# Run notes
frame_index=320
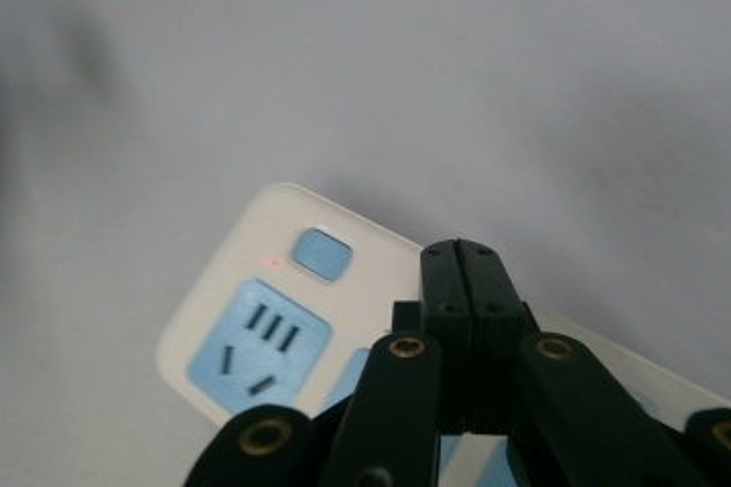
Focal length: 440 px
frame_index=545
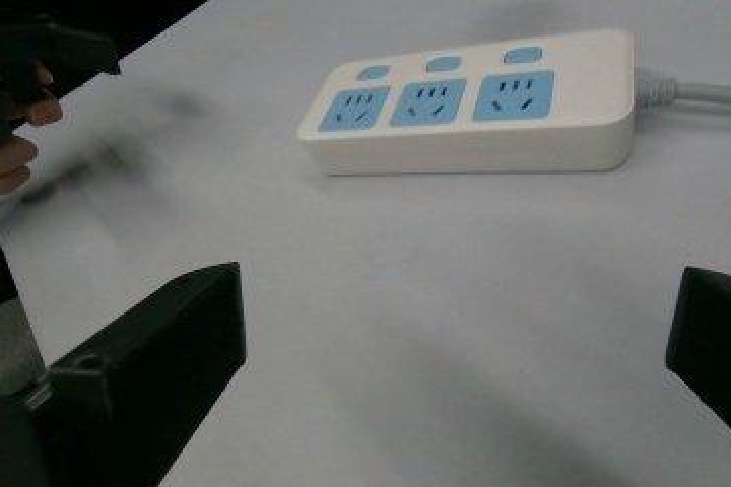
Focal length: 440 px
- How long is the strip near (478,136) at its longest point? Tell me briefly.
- Approximately 18.3 centimetres.
